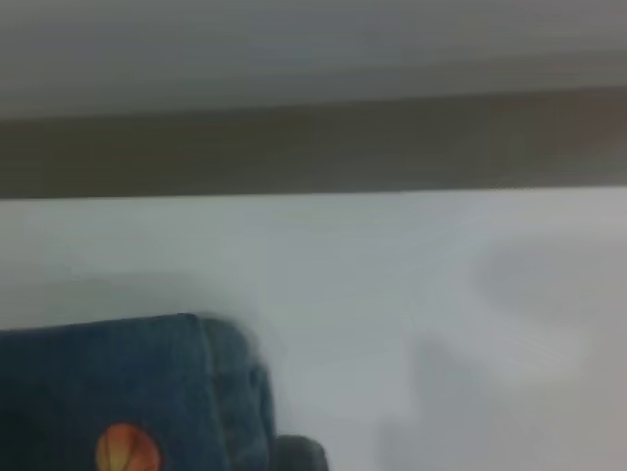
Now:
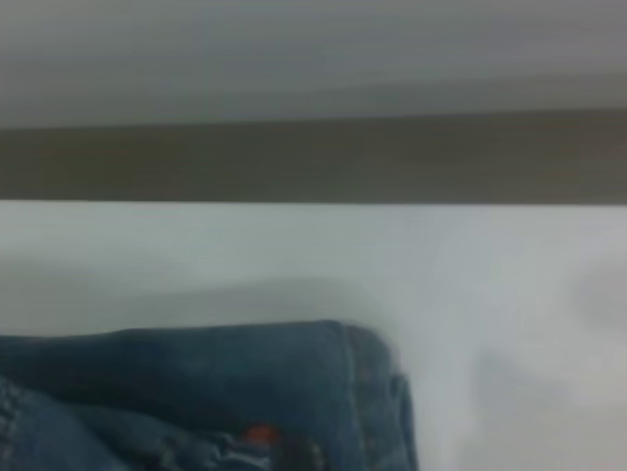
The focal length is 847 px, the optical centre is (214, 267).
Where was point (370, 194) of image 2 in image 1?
[235, 186]
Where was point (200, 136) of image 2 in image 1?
[63, 130]
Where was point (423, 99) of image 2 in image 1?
[284, 90]
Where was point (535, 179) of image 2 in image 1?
[391, 167]
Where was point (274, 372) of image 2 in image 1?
[142, 368]
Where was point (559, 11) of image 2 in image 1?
[406, 2]
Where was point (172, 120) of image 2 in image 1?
[34, 114]
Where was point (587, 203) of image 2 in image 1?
[439, 188]
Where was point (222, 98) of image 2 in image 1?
[84, 91]
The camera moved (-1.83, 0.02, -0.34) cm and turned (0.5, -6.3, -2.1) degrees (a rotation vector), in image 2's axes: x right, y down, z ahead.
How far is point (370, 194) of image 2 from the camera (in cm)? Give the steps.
Match in image 1: (235, 186)
Lens distortion: small
Corrected for the turn = (235, 186) rotated by (-0.5, 6.3, 2.1) degrees = (332, 195)
Parallax in x = 332 - 370 = -38 px
Pixels from centre = 332 - 214 = 118 px
Depth = (focal length * move right - pixels from centre * move ahead) / parallax = (847 * (-1.83) - 118 * (-0.34)) / (-38) = (-1550.01 - (-40.12)) / (-38) = -1509.89 / (-38) = 39.7 cm
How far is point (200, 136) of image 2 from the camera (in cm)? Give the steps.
Match in image 1: (63, 130)
Lens distortion: small
Corrected for the turn = (63, 130) rotated by (-0.5, 6.3, 2.1) degrees = (163, 136)
Parallax in x = 163 - 200 = -37 px
Pixels from centre = 163 - 214 = -51 px
Depth = (focal length * move right - pixels from centre * move ahead) / parallax = (847 * (-1.83) - (-51) * (-0.34)) / (-37) = (-1550.01 - 17.34) / (-37) = -1567.35 / (-37) = 42.4 cm
